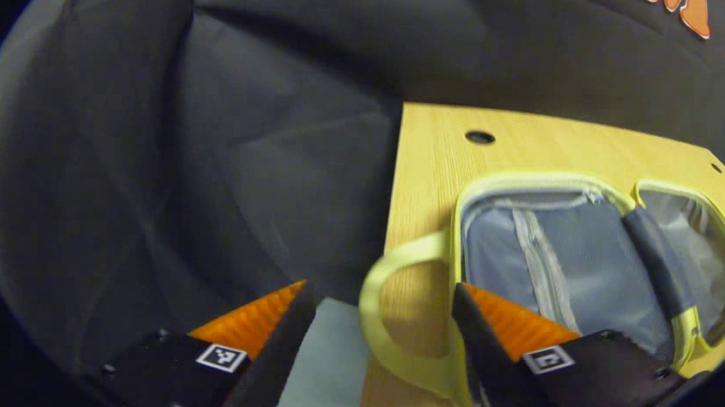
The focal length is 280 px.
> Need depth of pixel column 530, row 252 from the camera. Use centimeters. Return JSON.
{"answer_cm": 23.4}
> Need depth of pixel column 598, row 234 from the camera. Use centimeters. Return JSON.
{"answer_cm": 22.7}
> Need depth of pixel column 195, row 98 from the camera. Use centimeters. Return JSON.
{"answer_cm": 46.0}
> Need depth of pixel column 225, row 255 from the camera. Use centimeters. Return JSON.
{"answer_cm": 64.3}
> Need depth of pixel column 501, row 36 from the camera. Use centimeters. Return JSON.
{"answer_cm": 39.2}
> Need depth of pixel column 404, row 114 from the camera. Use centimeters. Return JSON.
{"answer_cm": 54.8}
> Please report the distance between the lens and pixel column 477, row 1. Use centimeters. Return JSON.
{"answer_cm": 34.6}
